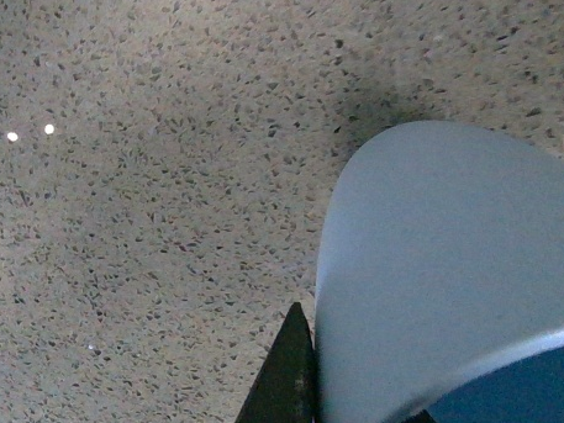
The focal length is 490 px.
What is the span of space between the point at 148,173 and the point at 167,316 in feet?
0.19

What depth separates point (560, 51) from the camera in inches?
6.01

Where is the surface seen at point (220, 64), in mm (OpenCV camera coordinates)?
(-22, -51, 173)

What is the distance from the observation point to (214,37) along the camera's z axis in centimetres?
17.1

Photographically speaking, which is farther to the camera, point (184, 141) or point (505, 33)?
point (184, 141)

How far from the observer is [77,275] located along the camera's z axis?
20.0 centimetres

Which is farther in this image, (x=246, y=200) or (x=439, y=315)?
(x=246, y=200)

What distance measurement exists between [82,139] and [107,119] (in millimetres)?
14

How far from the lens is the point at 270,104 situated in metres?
0.17

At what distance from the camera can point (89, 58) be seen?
17.9 centimetres

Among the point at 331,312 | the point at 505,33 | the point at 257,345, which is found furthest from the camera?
the point at 257,345

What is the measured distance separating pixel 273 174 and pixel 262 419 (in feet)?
0.39

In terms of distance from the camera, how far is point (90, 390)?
0.21 metres

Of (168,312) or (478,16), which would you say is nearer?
(478,16)

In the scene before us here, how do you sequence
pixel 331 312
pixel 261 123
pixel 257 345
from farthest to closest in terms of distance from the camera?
pixel 257 345 → pixel 261 123 → pixel 331 312

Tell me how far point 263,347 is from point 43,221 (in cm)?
10.3

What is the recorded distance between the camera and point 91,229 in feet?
0.64

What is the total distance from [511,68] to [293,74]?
6.9cm

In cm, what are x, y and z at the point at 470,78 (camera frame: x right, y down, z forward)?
(6.0, -4.2, 15.9)

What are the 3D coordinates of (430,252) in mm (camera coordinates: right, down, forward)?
(23, 6, 77)

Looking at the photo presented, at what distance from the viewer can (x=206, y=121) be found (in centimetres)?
17.8

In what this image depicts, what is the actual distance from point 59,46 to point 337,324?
156 millimetres

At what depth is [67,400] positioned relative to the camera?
0.21m
